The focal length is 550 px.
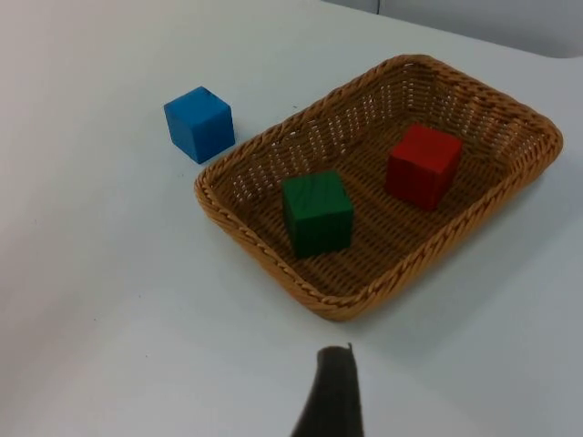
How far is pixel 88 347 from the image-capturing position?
1.452 ft

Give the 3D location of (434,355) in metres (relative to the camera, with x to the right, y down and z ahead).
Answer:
(0.110, 0.094, 0.428)

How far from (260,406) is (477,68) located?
488mm

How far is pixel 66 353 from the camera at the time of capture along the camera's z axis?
1.442 feet

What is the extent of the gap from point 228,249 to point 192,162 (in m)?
0.127

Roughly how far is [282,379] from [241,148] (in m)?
0.205

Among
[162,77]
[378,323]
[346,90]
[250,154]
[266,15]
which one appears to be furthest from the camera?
[266,15]

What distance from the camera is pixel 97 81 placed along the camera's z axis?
2.230ft

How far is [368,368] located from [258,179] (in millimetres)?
198

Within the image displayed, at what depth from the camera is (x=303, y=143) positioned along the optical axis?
0.529 metres

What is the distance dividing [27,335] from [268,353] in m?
0.195

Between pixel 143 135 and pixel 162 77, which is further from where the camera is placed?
pixel 162 77

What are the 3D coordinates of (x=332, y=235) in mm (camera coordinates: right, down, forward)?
(35, 1, 465)

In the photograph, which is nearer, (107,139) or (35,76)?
(107,139)

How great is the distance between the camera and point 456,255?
0.491 m

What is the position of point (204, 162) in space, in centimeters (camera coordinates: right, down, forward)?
(-9.0, -7.5, 58.0)

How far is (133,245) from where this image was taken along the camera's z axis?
1.672 ft

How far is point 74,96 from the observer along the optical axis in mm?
660

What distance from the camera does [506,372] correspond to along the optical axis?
16.45 inches

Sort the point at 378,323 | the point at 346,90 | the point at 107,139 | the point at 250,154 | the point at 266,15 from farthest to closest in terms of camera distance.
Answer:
the point at 266,15, the point at 107,139, the point at 346,90, the point at 250,154, the point at 378,323

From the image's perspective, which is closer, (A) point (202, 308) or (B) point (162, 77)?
(A) point (202, 308)

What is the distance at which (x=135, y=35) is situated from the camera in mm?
748

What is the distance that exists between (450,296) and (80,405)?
301 mm
